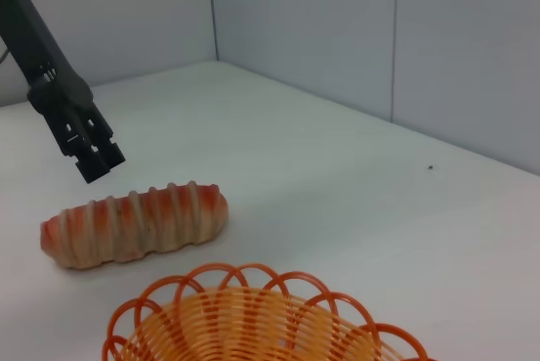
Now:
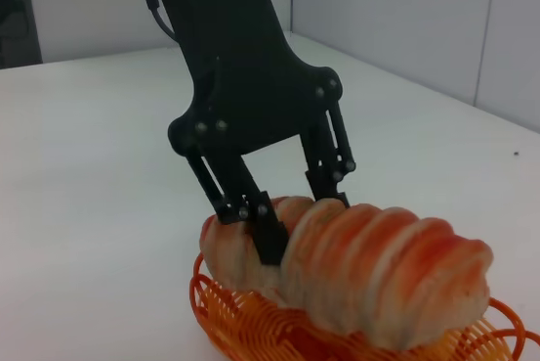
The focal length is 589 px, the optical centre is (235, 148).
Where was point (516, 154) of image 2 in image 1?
[429, 167]
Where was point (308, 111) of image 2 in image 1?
moved
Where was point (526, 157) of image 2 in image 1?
[441, 169]
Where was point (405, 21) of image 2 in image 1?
[321, 44]
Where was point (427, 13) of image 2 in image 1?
[339, 36]
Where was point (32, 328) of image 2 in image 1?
out of view
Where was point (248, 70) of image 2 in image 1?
moved
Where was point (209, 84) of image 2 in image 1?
moved
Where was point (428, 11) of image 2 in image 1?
[340, 34]
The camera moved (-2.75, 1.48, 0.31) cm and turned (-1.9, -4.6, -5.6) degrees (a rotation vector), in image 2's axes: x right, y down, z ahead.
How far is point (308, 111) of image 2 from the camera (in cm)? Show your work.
Match in image 1: it moved, so can't triangulate
Depth ≈ 24.8 cm
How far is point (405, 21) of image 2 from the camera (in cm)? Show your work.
Match in image 1: (321, 44)
Lens distortion: small
Without the rotation = (321, 44) rotated by (1.9, 4.6, 5.6) degrees = (382, 33)
Shift in x = 382 - 405 = -23 px
Pixels from centre = 382 - 235 = 147 px
Depth = (focal length · move right - pixels from centre · move ahead) / shift = (589 · (-2.75) - 147 · 0.31) / (-23) = (-1619.75 - 45.57) / (-23) = -1665.32 / (-23) = 72.4 cm
